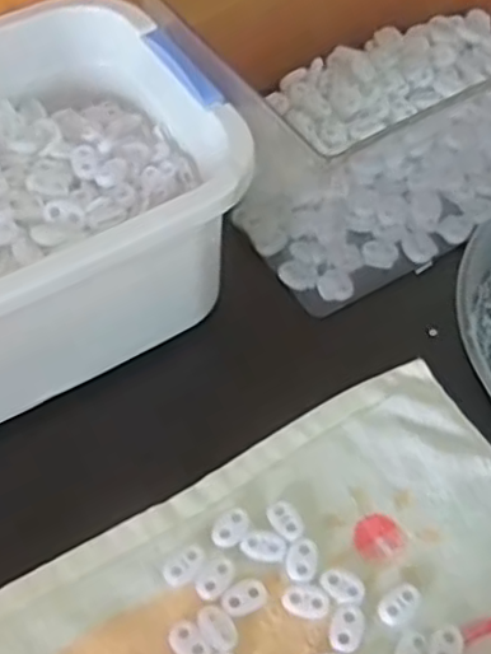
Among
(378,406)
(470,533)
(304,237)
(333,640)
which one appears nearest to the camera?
(333,640)

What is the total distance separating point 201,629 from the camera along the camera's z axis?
0.367 m

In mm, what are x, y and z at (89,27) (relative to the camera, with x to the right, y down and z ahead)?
(-90, -171, 469)

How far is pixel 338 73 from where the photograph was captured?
571mm

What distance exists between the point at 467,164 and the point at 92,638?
0.377 metres

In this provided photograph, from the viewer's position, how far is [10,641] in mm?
371

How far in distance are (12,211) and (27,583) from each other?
18.7 cm

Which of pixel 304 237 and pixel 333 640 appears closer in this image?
pixel 333 640

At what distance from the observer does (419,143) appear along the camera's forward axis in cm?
54.8

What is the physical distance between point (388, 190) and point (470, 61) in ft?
0.451

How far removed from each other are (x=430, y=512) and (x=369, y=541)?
36 mm

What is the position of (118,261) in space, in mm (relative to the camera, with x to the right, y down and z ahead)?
(-62, -31, 394)

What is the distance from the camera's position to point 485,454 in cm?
42.0

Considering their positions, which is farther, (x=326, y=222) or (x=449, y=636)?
(x=326, y=222)

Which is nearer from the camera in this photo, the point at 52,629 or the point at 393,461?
the point at 52,629

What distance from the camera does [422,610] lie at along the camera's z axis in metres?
0.373

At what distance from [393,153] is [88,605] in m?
0.347

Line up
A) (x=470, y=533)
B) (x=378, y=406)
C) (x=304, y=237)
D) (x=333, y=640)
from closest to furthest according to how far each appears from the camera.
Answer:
(x=333, y=640) < (x=470, y=533) < (x=378, y=406) < (x=304, y=237)

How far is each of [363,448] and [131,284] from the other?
15.0 cm

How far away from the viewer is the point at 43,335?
0.418 m

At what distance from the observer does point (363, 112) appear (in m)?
0.561

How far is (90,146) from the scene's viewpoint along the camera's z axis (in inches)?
17.74

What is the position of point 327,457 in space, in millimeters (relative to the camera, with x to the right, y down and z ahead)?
(44, 70, 426)
